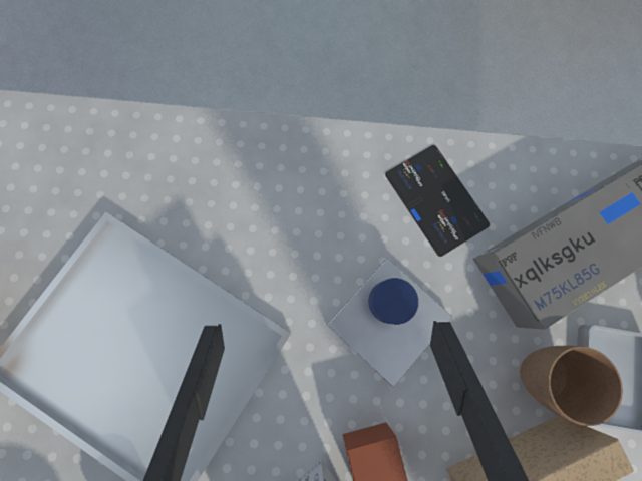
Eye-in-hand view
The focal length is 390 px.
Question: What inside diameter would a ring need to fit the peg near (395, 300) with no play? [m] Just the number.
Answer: 0.03

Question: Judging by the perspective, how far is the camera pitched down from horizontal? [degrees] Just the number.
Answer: 79

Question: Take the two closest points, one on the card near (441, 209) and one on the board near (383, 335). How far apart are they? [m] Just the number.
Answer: 0.03

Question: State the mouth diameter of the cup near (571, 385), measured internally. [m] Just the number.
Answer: 0.05

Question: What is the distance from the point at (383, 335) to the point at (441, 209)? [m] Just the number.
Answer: 0.12

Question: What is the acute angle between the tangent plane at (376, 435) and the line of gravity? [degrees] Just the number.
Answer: 0

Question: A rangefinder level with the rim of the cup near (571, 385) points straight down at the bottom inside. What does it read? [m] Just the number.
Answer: 0.05

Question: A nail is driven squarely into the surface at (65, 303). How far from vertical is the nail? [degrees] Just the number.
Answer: 0

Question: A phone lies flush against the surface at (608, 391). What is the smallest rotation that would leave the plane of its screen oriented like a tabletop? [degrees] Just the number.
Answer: 88

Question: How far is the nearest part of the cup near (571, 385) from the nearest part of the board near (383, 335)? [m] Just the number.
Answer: 0.06

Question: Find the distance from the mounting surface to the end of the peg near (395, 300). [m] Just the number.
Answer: 0.02

